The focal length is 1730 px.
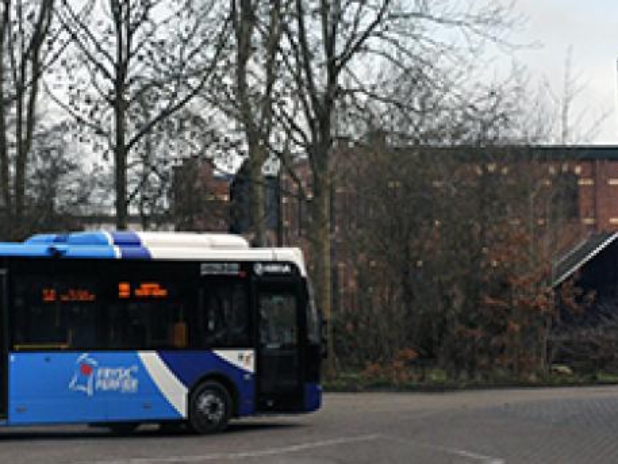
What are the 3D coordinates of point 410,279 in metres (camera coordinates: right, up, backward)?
(2.28, -1.06, -38.86)

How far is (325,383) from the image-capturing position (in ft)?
124

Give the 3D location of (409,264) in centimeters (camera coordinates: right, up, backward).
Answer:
(225, -73, -3886)

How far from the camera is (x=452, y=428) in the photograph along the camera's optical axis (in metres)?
24.3

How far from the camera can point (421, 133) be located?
1570 inches

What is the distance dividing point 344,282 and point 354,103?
470 inches

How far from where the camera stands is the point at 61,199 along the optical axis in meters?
50.6

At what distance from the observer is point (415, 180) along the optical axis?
3957cm

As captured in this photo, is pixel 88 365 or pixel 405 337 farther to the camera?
pixel 405 337

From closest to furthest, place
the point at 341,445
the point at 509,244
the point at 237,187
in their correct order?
the point at 341,445 < the point at 509,244 < the point at 237,187

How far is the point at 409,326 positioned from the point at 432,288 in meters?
1.00

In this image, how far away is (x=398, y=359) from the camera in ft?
123

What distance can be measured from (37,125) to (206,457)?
26.3 meters

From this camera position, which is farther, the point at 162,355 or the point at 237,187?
the point at 237,187

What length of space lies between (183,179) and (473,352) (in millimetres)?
9856

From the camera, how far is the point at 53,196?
1897 inches

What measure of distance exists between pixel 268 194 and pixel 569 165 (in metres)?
14.0

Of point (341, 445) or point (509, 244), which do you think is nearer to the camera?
point (341, 445)

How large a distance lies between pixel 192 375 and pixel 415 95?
49.7ft

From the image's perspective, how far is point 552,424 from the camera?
24.8 m

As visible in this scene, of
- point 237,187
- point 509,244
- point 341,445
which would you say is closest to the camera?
point 341,445

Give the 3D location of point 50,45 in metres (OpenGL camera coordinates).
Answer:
(-6.36, 4.60, -42.45)

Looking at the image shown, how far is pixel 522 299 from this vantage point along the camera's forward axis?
37.1 m
